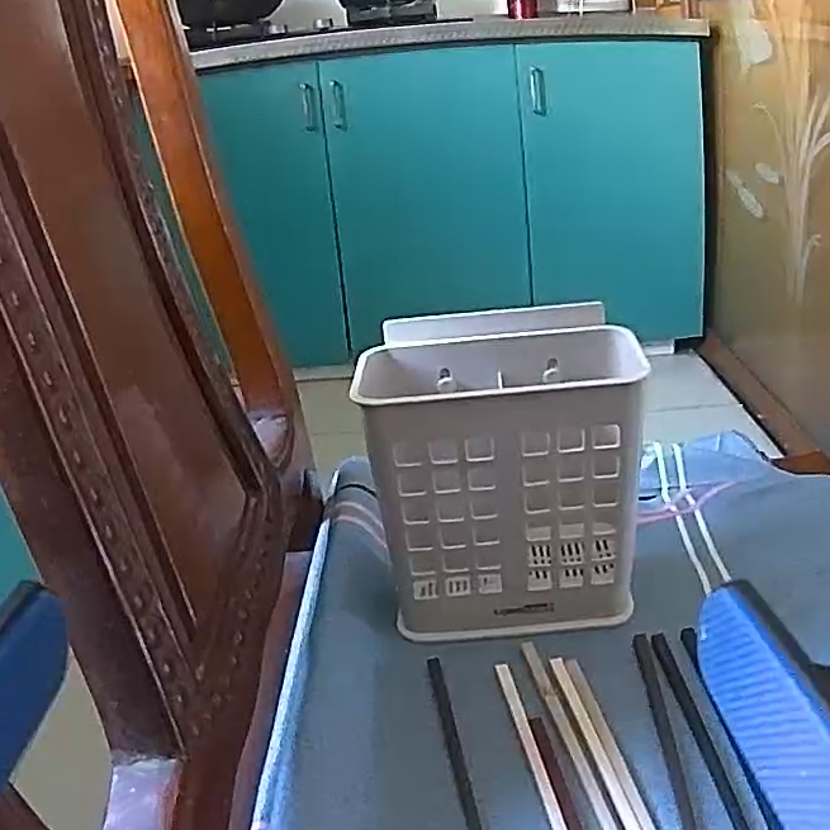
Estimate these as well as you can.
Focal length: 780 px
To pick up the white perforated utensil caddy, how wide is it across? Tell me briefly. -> Probably around 0.131 m.
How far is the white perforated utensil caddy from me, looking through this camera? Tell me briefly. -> 0.369 m.
